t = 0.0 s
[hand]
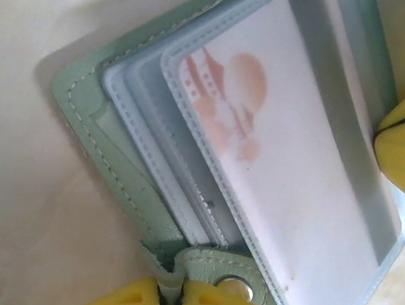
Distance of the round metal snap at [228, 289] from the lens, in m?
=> 0.085 m
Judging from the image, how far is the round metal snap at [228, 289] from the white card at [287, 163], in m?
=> 0.032 m
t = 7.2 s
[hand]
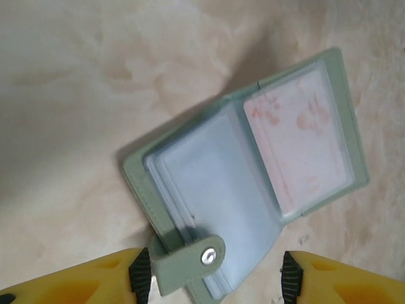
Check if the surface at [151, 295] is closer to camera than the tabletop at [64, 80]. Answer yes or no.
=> No
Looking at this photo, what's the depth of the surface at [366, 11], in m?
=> 0.334 m
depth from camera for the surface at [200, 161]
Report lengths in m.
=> 0.163 m
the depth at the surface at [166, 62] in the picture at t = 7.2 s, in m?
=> 0.164 m
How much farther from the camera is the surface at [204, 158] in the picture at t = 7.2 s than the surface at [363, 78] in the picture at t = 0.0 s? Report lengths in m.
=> 0.058 m
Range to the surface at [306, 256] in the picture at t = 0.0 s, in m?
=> 0.094 m
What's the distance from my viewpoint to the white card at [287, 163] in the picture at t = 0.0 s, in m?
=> 0.088 m
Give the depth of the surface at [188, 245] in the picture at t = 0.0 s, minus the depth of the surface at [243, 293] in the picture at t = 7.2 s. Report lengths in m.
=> -0.109 m
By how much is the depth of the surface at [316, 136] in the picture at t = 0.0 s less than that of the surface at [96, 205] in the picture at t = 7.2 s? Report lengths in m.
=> 0.045 m
